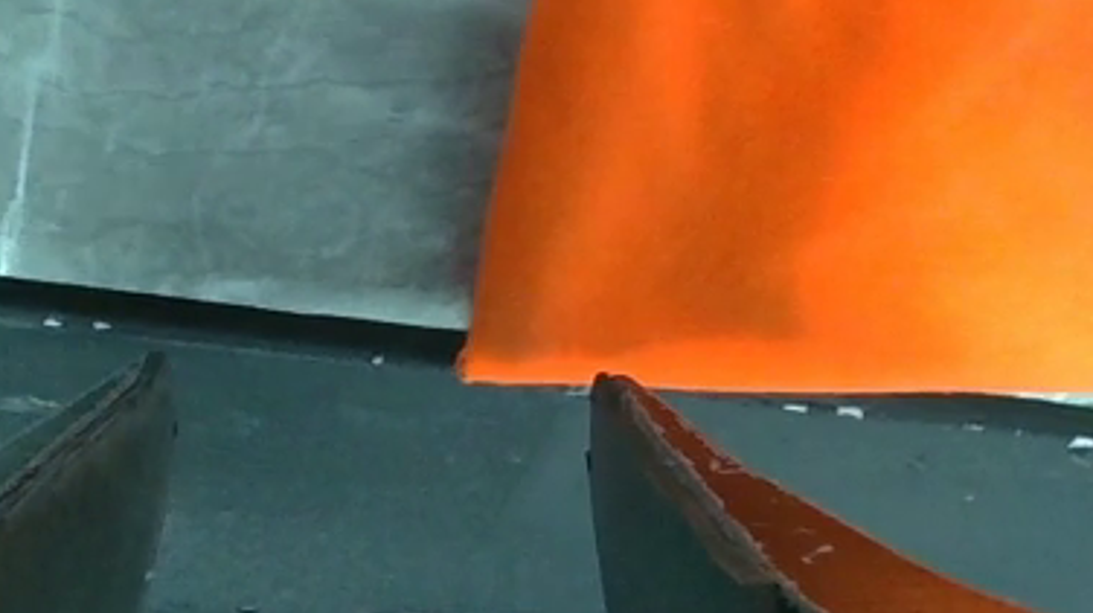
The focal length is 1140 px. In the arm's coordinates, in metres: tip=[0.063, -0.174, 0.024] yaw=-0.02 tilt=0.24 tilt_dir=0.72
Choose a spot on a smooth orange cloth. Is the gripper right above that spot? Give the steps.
Smooth orange cloth: pixel (940, 71)
Where the gripper would land: (359, 290)
Offset right in the picture ≈ 0.074 m
Offset up in the picture ≈ 0.034 m
Picture right, in the arm's axes = (cos(yaw), sin(yaw)) = (cos(-0.02), sin(-0.02)) = (1.000, -0.020)
Picture up, in the arm's axes = (-sin(yaw), cos(yaw)) = (0.020, 1.000)
Move = offset right × picture right + offset up × picture up = 0.074 × (1.000, -0.020) + 0.034 × (0.020, 1.000) = (0.075, 0.033) m
Target = tip + move = (0.063, -0.174) + (0.075, 0.033) = (0.138, -0.141) m
Distance to move = √(0.075² + 0.033²) = 0.082 m
Lined up (within 0.02 m)? 0.082 ≥ 0.02, so no
